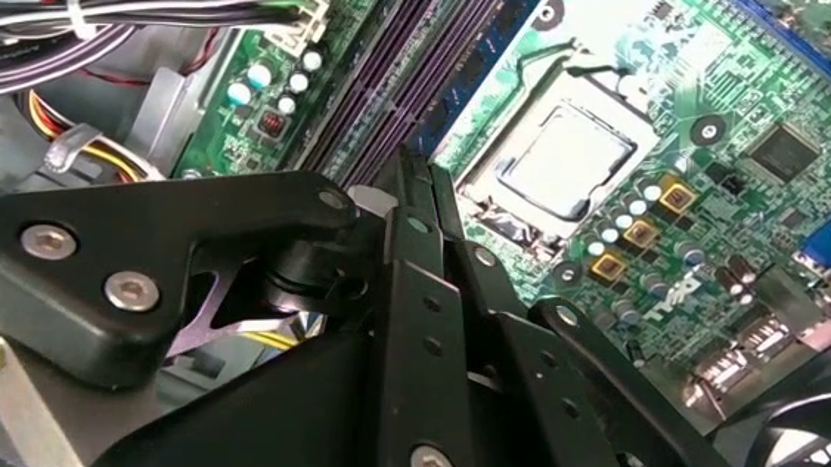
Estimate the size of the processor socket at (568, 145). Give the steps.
True span ≈ 5.6 cm
Opposite edges: (516, 218), (609, 90)
Span in the image = √((609 - 516)² + (218 - 90)²) = 158 px
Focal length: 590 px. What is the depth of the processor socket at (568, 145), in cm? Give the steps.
Distance from the camera = focal length × true span / span in the image = 590 × 5.6 / 158 = 20.9 cm
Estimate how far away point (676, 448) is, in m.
0.089
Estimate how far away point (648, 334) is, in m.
0.257
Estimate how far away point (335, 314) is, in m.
0.112
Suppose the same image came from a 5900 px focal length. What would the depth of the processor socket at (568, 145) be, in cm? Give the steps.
Distance from the camera = focal length × true span / span in the image = 5900 × 5.6 / 158 = 209.1 cm
